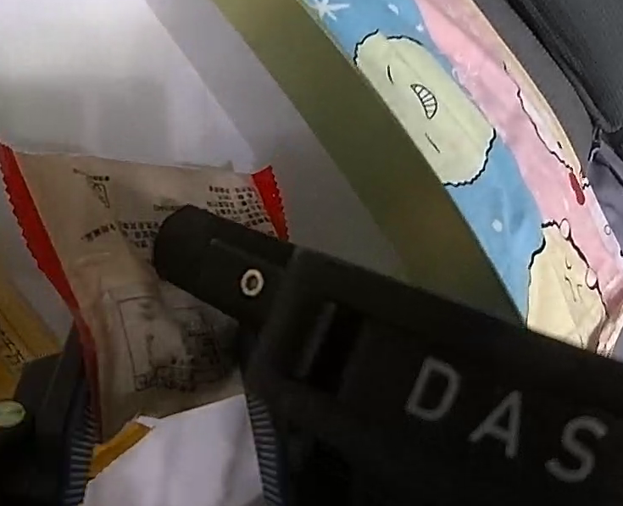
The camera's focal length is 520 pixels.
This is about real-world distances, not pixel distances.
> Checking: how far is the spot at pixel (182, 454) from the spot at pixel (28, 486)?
Best guess: 0.102 meters.
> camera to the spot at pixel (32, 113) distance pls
The depth is 0.168 meters.
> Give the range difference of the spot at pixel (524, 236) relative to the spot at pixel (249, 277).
The spot at pixel (524, 236) sits 0.233 meters further back.
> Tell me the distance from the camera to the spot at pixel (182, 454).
Estimated at 0.161 meters.
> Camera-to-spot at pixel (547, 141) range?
0.422 meters from the camera.
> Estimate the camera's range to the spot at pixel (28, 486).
Estimated at 0.063 meters.
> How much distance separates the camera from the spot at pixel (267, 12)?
The depth is 0.170 meters.
